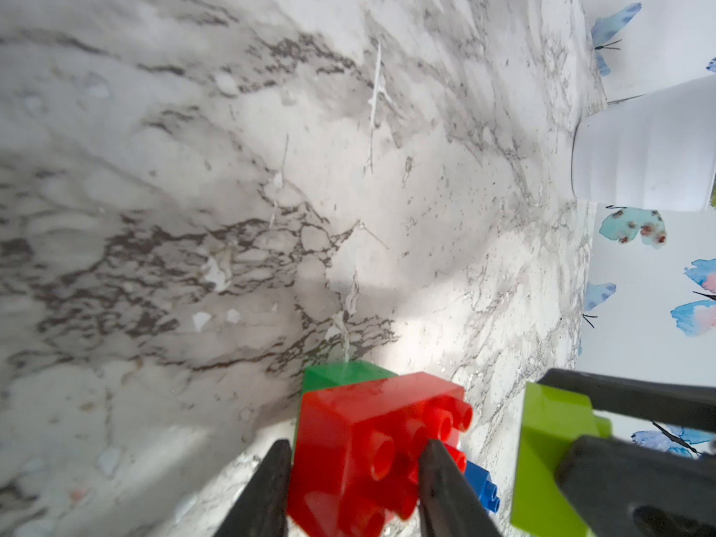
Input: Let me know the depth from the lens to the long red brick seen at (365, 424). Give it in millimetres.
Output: 76 millimetres or so.
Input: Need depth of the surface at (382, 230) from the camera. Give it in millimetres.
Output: I'd estimate 140 millimetres.
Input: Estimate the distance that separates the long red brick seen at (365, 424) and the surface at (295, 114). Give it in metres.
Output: About 0.088 metres, straight-line.
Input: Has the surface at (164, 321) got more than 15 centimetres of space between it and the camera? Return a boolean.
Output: False
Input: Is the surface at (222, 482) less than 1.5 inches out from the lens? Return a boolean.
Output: False
